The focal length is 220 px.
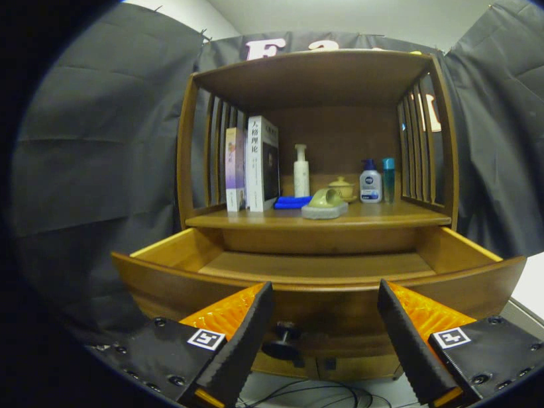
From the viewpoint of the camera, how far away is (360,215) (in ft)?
1.335

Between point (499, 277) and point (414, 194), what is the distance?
1.438 ft

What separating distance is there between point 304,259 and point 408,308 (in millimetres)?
388

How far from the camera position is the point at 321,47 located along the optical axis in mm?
1102

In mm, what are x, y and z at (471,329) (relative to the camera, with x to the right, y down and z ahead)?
(75, 63, 44)

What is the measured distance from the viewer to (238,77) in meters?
0.442

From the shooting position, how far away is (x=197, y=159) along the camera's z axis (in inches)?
39.39

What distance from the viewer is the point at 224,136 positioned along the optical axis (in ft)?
1.961

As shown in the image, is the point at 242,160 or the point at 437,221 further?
the point at 242,160

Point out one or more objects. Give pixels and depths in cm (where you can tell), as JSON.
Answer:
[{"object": "olive tape dispenser", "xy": [325, 204], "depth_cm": 39.6}, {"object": "countertop stand books", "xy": [252, 164], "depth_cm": 52.5}, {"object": "white-and-blue bottle", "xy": [370, 181], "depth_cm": 54.7}, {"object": "white pump bottle", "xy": [301, 172], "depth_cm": 59.3}, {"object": "dark round knob", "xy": [286, 334]}]

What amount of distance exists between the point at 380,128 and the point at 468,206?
721 millimetres

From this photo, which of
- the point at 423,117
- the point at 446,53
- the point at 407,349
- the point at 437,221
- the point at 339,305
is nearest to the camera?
the point at 407,349

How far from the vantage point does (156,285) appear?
8.51 inches

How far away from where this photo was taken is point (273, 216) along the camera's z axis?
0.457m

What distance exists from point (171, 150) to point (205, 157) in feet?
1.908

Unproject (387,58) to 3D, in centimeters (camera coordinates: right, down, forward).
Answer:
(20.7, -34.7, 29.9)

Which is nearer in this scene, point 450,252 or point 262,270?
point 450,252

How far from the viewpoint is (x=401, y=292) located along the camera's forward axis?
0.107m
